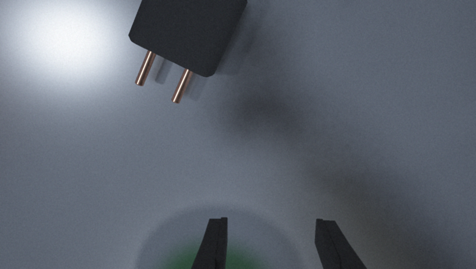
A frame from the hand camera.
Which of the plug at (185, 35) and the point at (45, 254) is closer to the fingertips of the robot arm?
Pretty sure it's the plug at (185, 35).

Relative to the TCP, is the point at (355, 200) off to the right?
Yes.

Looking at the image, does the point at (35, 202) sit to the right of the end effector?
No.

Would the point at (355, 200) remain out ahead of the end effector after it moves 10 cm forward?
No.

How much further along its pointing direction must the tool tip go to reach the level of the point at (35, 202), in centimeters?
Around 7.0 cm forward.

